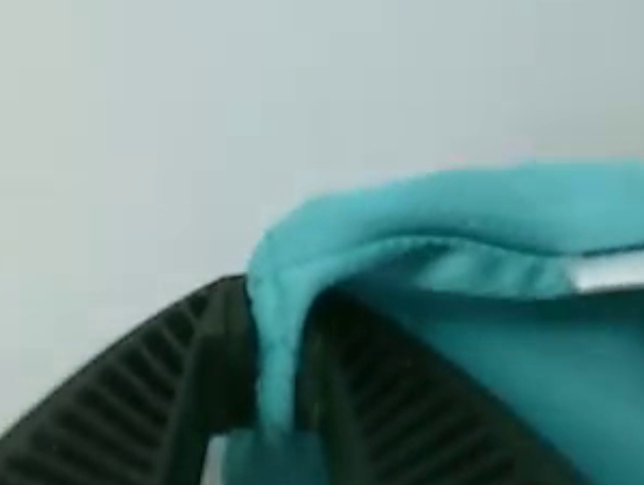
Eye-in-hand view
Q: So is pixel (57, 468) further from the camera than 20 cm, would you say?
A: no
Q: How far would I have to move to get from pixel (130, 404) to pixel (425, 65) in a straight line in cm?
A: 48.4 cm
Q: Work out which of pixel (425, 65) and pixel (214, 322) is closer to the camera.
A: pixel (214, 322)
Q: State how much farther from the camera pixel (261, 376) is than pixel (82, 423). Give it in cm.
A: 2.5 cm
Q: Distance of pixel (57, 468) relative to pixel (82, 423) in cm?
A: 0.7 cm
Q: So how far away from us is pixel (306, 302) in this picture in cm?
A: 12.5 cm
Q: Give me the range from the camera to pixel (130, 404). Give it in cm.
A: 10.8 cm
